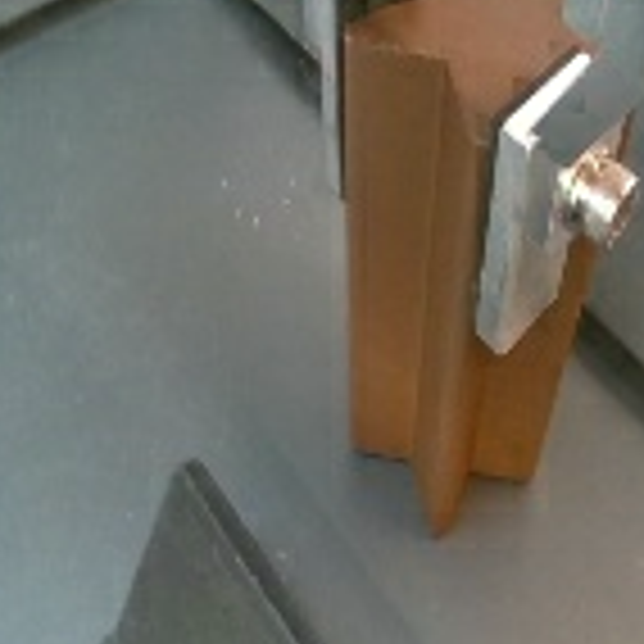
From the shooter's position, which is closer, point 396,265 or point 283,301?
point 396,265

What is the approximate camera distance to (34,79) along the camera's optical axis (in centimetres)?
30.2

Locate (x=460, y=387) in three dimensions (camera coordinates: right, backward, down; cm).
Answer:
(3.2, -16.1, 1.1)

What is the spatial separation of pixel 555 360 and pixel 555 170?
0.067 m

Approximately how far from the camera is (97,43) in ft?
1.029

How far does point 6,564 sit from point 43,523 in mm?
12

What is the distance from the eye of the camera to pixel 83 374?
225mm

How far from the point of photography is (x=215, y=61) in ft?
0.998

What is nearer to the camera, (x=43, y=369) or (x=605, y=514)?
(x=605, y=514)

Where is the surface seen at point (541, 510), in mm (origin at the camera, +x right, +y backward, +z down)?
(62, -193, 40)

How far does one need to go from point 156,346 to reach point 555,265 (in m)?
0.138

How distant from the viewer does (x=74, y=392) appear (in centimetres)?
22.2

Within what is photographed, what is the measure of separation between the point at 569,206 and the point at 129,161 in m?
0.198

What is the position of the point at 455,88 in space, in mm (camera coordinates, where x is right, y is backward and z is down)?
(25, -132, -32)

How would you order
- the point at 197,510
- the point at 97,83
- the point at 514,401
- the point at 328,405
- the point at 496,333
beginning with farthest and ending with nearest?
1. the point at 97,83
2. the point at 328,405
3. the point at 514,401
4. the point at 197,510
5. the point at 496,333

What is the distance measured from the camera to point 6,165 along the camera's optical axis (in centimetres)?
27.6

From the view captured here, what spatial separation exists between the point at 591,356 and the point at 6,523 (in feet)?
0.577

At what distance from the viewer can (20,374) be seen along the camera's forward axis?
0.227 meters

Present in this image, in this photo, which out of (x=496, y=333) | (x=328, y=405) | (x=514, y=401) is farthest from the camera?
(x=328, y=405)

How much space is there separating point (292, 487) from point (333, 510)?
1.3cm

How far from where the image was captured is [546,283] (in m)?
0.131

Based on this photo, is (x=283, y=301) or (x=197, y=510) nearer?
(x=197, y=510)

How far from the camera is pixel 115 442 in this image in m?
0.212
